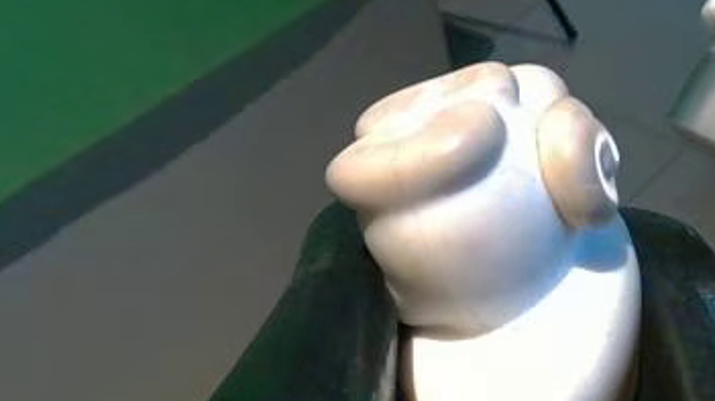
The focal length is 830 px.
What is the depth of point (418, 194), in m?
0.072
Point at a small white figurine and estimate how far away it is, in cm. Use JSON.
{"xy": [477, 172], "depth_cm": 7.2}
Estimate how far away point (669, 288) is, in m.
0.078
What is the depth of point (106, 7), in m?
0.541
